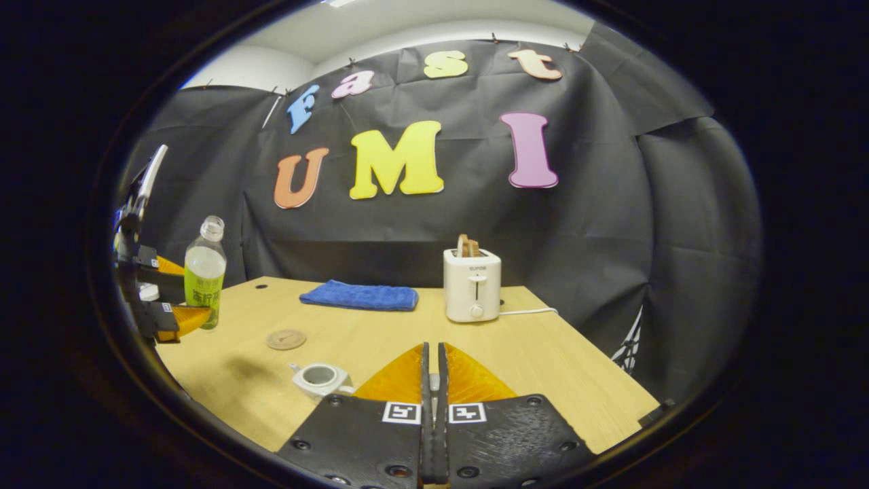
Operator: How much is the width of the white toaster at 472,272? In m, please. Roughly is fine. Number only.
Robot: 0.13
